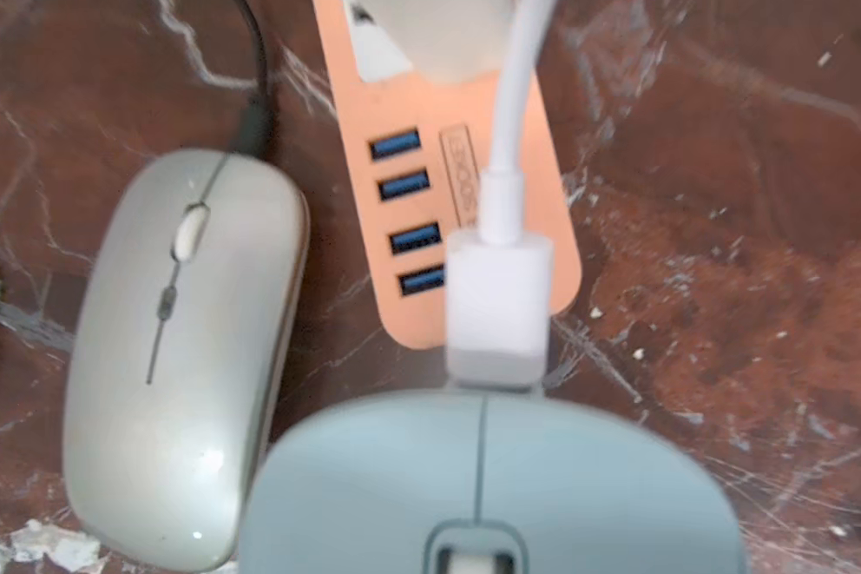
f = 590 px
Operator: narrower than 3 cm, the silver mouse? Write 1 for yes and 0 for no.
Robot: 0
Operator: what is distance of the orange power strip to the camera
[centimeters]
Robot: 14.1
